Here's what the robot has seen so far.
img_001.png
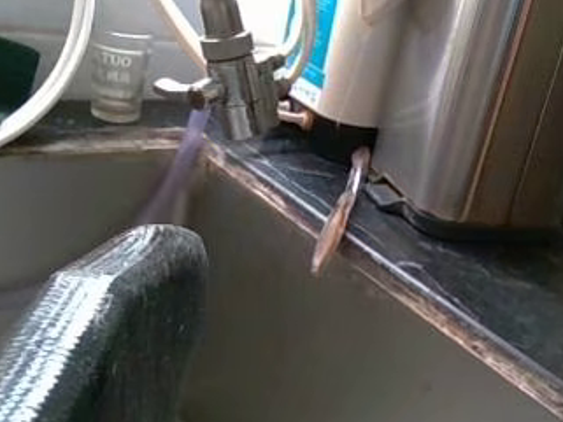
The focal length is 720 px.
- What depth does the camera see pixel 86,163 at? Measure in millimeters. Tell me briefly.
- It's 470 millimeters away.
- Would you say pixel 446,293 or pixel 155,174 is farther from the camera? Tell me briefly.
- That would be pixel 155,174.
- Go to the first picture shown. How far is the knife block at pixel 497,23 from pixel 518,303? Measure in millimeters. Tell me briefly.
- About 152 millimeters.
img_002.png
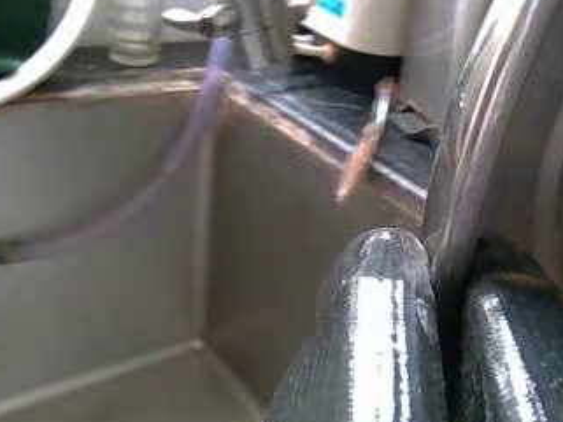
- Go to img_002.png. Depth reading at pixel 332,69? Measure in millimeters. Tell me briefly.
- Maybe 512 millimeters.
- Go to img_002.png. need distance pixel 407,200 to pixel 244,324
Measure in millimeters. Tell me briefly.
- Estimated: 206 millimeters.
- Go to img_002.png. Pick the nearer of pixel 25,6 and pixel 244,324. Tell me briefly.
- That would be pixel 25,6.
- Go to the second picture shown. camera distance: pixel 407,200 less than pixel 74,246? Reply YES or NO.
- YES
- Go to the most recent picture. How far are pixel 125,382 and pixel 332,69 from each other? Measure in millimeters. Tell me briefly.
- Just about 279 millimeters.
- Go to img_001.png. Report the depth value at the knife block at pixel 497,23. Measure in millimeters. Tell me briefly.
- Close to 368 millimeters.
